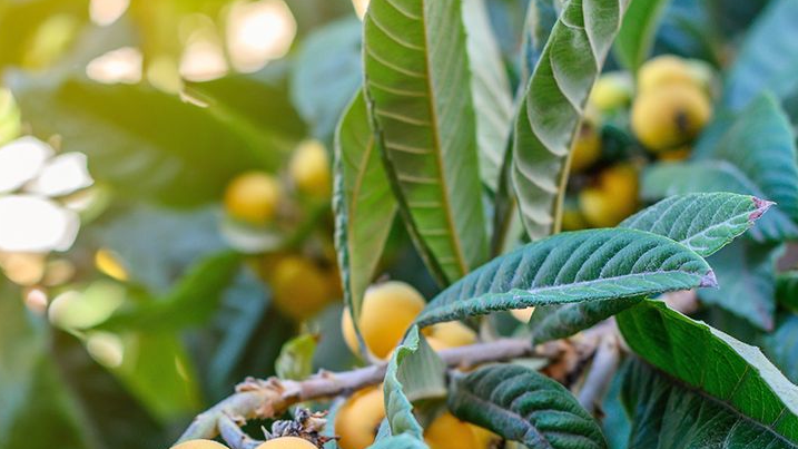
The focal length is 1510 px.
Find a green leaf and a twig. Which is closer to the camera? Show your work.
Green leaf: pixel (572, 275), depth ≈ 52.9 cm
Twig: pixel (319, 390), depth ≈ 59.8 cm
Comparison: 52.9 < 59.8
Closer: green leaf
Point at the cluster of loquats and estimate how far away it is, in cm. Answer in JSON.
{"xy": [442, 433], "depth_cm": 60.7}
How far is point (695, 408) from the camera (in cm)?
57.7
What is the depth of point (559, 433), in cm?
56.9
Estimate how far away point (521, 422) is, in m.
0.57
